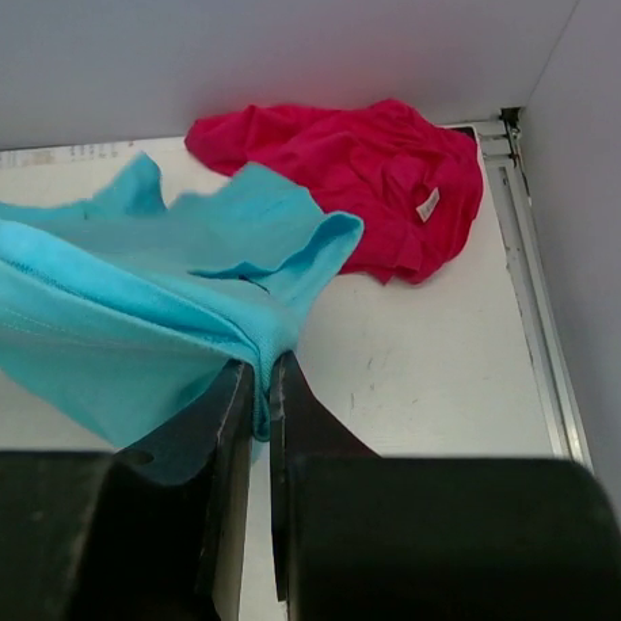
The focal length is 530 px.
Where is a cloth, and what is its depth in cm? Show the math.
Location: (376, 163)
Opposite edges: (226, 114), (466, 234)
Size in pixels = sqrt((466 - 226)**2 + (234 - 114)**2) = 268 px
Actual size ~ 31.3 cm
Distance from the camera = focal length * actual size / size in pixels = 530 * 31.3 / 268 = 61.9 cm
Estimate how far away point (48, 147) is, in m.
0.694
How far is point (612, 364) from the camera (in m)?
0.507
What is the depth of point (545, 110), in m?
0.614
